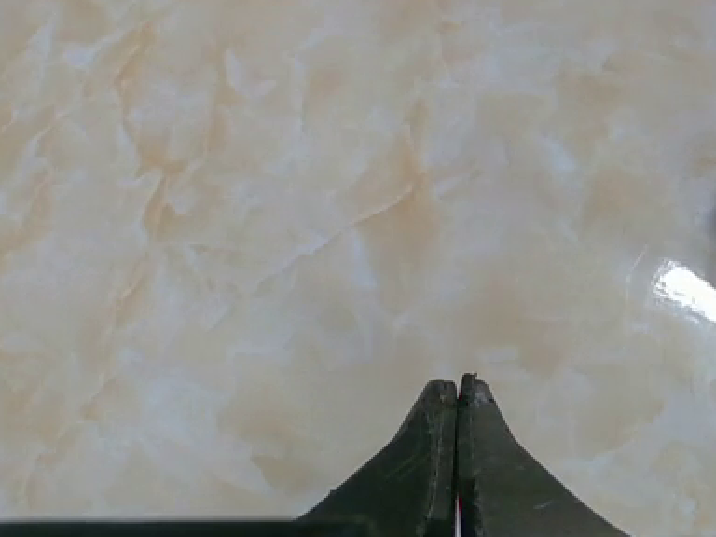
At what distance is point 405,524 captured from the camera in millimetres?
76

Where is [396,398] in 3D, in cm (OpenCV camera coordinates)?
(1.4, 4.6, 25.6)

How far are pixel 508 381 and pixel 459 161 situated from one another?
0.085 m

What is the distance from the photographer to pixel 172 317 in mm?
280

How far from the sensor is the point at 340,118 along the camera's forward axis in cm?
28.8

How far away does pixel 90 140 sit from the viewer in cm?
30.6

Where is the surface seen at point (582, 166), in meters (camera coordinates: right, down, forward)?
(0.084, -0.038, 0.265)

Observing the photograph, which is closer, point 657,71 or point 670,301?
point 670,301

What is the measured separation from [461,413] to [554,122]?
18.1 cm

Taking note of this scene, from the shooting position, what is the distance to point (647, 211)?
0.256 m

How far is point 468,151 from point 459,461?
0.633 ft

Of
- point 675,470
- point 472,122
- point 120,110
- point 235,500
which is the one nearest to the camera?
point 675,470

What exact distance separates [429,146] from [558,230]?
5.9 cm

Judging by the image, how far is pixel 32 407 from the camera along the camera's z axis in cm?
28.1

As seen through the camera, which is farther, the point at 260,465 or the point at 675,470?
the point at 260,465

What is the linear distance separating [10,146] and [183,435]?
140mm

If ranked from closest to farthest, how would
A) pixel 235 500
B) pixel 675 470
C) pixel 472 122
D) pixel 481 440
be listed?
1. pixel 481 440
2. pixel 675 470
3. pixel 235 500
4. pixel 472 122

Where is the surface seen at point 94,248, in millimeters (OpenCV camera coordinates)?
(-99, -7, 293)

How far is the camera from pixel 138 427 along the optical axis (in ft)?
0.889

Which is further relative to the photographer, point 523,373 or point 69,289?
point 69,289

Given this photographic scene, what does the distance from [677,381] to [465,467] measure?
0.568ft

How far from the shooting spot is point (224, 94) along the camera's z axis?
300 mm

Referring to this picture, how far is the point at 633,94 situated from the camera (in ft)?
0.882
